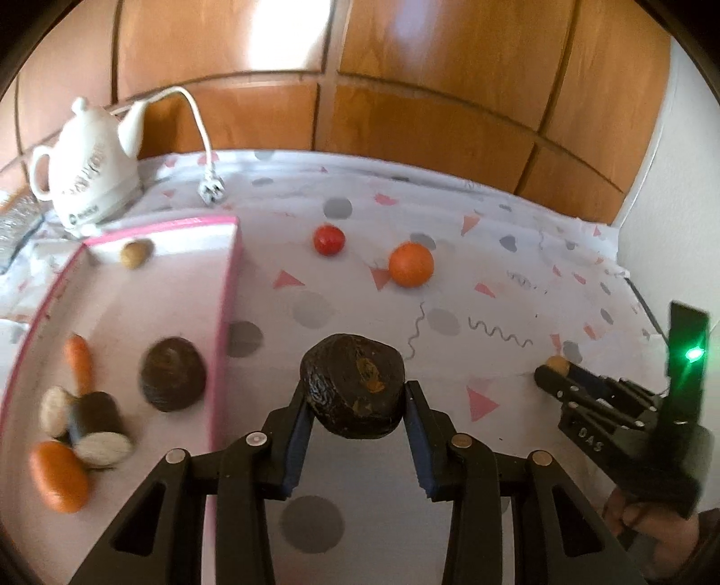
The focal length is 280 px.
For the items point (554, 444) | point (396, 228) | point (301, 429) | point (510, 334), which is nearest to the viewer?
point (301, 429)

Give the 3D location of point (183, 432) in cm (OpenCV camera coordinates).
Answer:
(-9.4, 6.5, 11.8)

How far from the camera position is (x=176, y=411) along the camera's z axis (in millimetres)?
125

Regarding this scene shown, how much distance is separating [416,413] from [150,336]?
0.176 metres

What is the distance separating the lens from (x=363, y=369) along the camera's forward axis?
108 millimetres

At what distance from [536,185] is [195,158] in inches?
24.00

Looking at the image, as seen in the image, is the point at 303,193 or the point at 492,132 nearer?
the point at 303,193

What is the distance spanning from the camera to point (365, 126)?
0.355m

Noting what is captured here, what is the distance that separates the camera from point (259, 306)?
18.9 centimetres

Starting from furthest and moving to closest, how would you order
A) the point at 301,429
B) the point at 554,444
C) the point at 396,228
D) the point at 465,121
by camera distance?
the point at 465,121
the point at 396,228
the point at 554,444
the point at 301,429

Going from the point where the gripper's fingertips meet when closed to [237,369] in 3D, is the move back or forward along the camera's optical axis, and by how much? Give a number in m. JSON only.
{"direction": "forward", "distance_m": 0.023}

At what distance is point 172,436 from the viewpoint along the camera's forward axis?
0.375 ft

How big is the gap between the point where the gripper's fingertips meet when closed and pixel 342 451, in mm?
39

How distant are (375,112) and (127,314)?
40.9 cm

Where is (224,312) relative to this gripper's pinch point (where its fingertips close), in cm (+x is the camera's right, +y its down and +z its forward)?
(-7.9, -3.5, 2.2)

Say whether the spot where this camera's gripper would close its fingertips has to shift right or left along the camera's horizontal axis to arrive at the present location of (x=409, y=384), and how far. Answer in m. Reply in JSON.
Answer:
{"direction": "right", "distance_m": 0.022}

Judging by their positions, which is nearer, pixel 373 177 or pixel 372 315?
pixel 372 315

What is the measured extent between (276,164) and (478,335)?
34.8 centimetres

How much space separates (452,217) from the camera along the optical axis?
30.5 cm

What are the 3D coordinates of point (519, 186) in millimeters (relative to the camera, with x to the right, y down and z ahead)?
(316, -246, 432)

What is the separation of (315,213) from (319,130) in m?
0.191

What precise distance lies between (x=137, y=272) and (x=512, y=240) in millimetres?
437

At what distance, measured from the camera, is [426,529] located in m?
0.108

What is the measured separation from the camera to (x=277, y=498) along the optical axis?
0.208 feet

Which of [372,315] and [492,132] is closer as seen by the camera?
[372,315]

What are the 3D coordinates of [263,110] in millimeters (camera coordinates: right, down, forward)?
(-141, -304, 315)

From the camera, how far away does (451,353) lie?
0.642 ft
